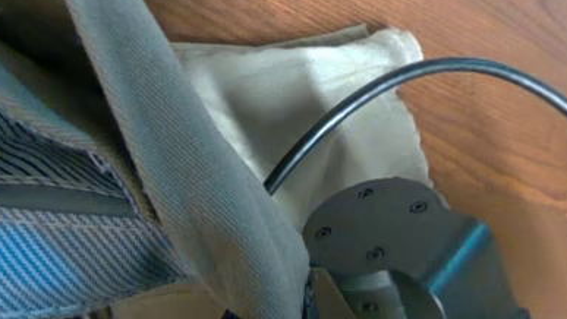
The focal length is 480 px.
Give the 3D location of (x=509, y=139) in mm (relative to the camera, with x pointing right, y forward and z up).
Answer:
(242, 506, 22)

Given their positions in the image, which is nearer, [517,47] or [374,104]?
[374,104]

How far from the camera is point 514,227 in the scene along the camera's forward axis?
0.494 metres

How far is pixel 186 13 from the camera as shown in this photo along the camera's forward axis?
34.2 cm

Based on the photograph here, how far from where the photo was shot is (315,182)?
1.192ft

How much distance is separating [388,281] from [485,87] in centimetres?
40.4

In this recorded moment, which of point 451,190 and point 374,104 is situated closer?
point 374,104

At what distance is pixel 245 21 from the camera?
364 millimetres

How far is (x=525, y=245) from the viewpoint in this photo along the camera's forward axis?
499 mm

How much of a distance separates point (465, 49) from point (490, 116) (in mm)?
75

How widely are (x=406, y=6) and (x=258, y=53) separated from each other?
0.185 metres

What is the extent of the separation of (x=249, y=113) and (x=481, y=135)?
0.272 meters

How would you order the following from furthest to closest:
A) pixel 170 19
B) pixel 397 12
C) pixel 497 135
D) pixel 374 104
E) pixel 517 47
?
pixel 517 47 > pixel 497 135 > pixel 397 12 > pixel 374 104 > pixel 170 19

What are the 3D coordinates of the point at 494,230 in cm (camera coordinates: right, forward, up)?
(21.1, 47.8, -7.0)

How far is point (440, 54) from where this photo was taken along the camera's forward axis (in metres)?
0.468

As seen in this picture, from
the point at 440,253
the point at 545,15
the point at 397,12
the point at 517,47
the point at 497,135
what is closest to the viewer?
the point at 440,253

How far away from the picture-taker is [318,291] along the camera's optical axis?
84 millimetres

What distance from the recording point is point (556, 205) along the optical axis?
533 millimetres

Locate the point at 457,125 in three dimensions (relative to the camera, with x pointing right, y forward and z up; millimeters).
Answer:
(173, 468, 35)

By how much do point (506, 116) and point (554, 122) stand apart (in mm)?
89

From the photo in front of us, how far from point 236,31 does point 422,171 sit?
8.00 inches

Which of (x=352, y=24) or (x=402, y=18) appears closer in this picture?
(x=352, y=24)

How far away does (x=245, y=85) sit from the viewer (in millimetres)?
332
